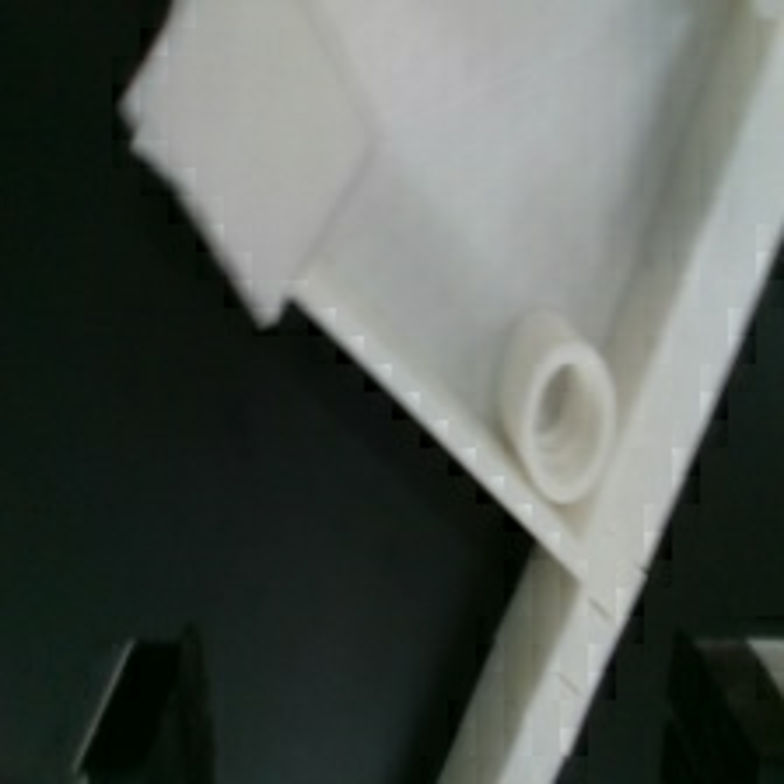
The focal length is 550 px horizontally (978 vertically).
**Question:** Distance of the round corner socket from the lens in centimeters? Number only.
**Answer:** 19.7

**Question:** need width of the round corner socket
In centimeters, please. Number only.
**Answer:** 3.8

